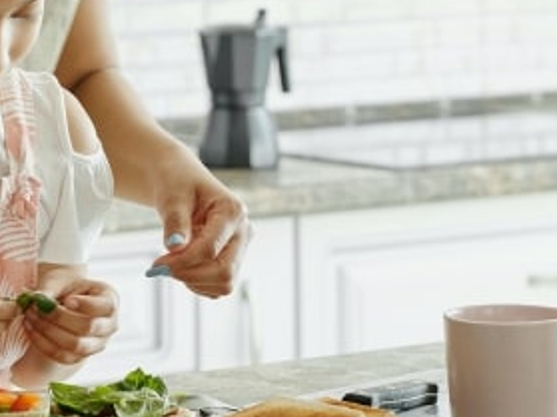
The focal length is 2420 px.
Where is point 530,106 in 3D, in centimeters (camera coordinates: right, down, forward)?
(48, -20, 467)

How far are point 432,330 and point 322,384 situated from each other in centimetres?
156

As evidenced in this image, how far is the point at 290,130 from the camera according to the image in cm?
436

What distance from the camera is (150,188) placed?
2327mm

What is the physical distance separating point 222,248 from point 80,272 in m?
0.14

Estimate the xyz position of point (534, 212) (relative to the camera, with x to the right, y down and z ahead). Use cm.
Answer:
(40, 1, 382)

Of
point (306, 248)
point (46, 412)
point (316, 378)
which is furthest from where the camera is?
point (306, 248)

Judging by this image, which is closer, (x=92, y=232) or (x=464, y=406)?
(x=464, y=406)

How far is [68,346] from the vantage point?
78.8 inches

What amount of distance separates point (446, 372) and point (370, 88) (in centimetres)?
254

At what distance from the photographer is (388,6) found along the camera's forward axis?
4.50 m

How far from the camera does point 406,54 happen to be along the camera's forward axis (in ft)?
14.9

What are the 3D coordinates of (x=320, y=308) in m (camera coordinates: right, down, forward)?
(0.06, 0.15, 3.61)

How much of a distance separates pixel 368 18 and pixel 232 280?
2.35 meters

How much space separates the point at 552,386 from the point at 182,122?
2.41 m

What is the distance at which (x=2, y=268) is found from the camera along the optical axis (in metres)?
2.14

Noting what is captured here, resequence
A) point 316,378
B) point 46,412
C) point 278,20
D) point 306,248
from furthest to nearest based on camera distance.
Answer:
point 278,20, point 306,248, point 316,378, point 46,412

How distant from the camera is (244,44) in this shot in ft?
12.4

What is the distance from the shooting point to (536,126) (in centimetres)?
432

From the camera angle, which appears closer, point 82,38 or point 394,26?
point 82,38

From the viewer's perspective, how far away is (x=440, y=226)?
3738 millimetres

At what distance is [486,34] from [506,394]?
283 centimetres
